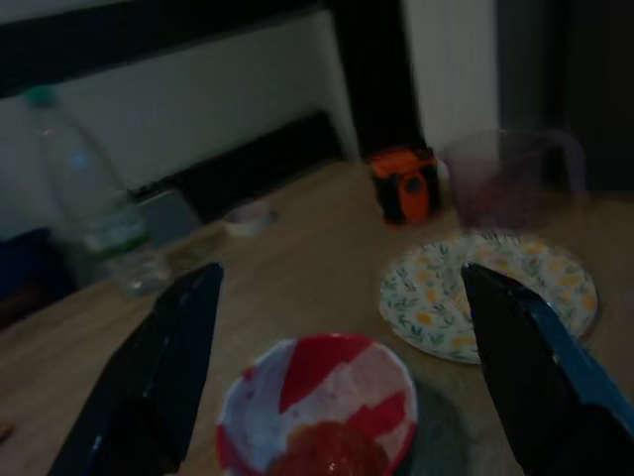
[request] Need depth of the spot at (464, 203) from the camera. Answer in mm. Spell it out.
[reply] Four hundred fifty-one millimetres.
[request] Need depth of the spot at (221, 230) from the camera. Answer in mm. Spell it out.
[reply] Six hundred seventy-eight millimetres.
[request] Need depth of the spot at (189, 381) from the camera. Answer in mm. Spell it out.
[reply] Eighty-two millimetres.
